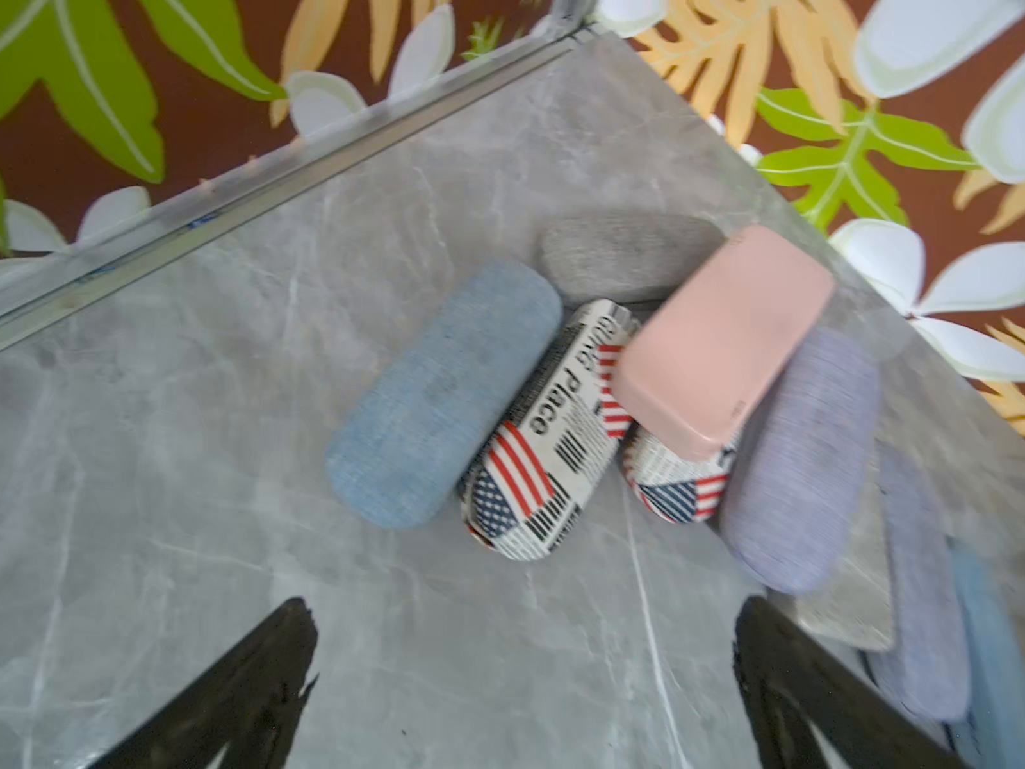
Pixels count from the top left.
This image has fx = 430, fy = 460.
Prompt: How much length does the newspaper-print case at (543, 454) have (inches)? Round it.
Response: Roughly 6 in at its longest.

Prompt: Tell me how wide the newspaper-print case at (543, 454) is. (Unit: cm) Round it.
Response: Around 6 cm, I'd say.

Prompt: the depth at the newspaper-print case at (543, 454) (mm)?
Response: 222 mm from the camera.

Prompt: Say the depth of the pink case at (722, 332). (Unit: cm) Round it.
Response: It's 24 cm away.

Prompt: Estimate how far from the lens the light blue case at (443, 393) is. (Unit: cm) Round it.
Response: 21 cm.

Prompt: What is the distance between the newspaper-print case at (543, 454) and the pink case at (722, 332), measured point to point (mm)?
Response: I'd say 121 mm.

